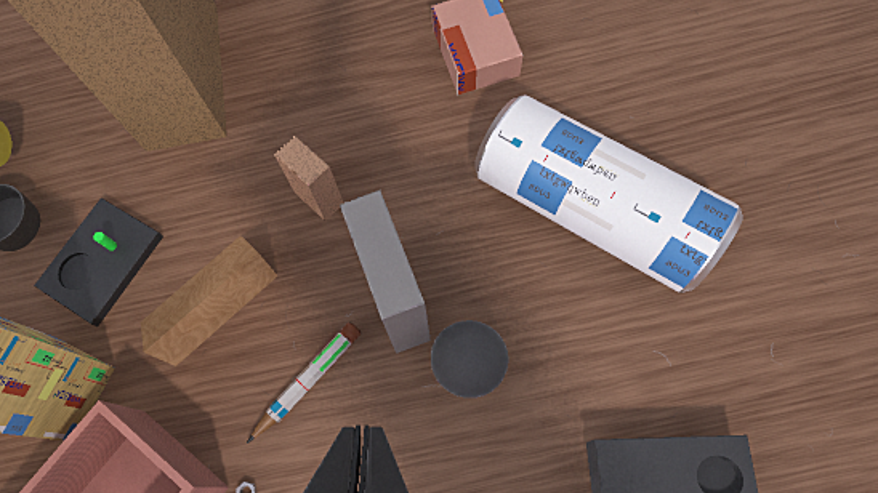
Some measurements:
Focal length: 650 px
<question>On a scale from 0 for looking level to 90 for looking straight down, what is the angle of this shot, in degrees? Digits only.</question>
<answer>70</answer>
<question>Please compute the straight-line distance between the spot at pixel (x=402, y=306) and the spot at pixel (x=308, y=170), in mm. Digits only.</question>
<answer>105</answer>
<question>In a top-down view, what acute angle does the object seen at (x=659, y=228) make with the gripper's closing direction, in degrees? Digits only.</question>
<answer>35</answer>
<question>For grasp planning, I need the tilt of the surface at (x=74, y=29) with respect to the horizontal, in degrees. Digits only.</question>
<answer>90</answer>
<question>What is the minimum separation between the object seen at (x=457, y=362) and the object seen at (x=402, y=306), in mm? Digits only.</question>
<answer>5</answer>
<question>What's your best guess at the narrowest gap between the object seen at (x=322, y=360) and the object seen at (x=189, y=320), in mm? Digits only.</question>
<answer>54</answer>
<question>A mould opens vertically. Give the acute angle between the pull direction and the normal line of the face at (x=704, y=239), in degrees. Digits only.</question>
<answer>20</answer>
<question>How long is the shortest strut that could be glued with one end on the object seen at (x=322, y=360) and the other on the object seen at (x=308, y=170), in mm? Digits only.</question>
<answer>67</answer>
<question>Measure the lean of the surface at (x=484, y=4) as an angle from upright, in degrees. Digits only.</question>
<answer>90</answer>
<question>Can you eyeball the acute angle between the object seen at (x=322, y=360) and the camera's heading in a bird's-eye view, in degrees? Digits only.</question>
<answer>45</answer>
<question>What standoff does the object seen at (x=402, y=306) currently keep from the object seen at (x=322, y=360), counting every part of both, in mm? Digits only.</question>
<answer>15</answer>
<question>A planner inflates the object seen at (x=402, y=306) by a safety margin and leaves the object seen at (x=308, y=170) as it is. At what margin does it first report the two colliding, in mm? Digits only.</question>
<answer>34</answer>
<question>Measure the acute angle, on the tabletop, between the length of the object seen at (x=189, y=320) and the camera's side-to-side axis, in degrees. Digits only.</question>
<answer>44</answer>
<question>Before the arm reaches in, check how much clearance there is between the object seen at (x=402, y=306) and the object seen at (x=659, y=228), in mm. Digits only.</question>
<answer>60</answer>
